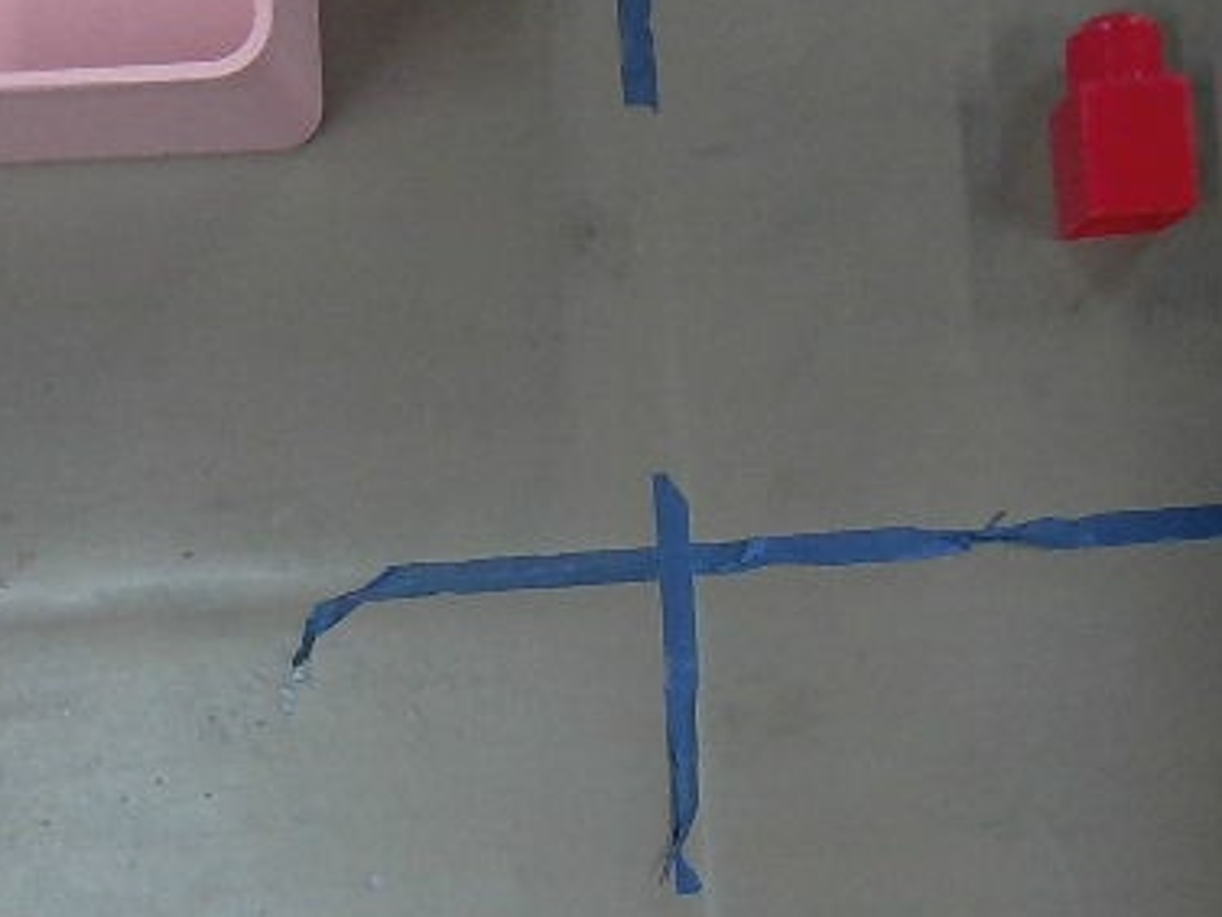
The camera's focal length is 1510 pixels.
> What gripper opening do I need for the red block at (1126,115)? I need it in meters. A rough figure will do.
0.04 m.
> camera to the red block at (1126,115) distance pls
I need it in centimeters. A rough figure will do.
42 cm.
